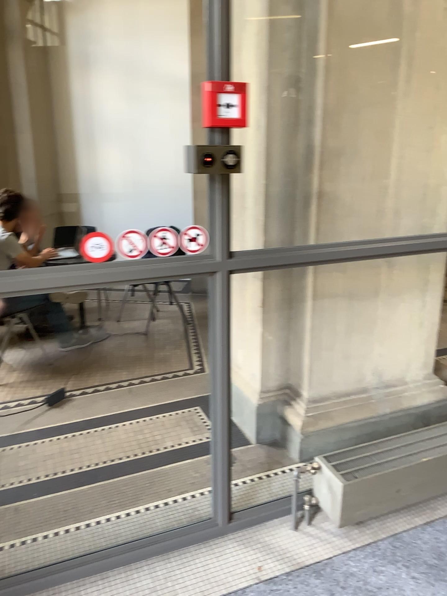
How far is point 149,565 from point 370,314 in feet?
5.22

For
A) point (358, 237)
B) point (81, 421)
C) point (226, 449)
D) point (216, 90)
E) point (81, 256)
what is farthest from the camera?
point (81, 421)

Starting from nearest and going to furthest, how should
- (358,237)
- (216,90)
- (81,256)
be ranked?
1. (216,90)
2. (81,256)
3. (358,237)

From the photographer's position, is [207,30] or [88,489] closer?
[207,30]

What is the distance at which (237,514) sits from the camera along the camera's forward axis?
2141 mm

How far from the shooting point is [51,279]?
61.1 inches

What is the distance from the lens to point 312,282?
8.05 feet

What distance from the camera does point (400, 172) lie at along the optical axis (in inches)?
97.2

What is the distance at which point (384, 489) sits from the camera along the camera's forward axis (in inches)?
80.4

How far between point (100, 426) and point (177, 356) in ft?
3.48

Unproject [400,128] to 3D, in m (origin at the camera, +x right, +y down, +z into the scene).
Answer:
(0.85, -0.81, 2.40)

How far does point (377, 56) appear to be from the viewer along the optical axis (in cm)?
225

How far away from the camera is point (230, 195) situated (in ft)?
8.20

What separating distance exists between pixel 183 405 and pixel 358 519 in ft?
4.39

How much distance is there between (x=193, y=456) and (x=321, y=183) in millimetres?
1514

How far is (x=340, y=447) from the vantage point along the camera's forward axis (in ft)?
8.40

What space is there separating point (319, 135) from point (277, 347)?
1081mm

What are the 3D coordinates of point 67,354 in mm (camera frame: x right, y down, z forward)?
(-1233, 453, 3906)

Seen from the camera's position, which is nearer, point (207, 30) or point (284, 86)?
point (207, 30)

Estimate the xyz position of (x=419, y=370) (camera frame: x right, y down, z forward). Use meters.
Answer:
(1.12, 0.42, 2.86)

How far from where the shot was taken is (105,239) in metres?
1.69

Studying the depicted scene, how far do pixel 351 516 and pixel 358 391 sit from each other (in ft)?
2.68

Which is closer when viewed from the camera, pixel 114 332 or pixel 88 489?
pixel 88 489
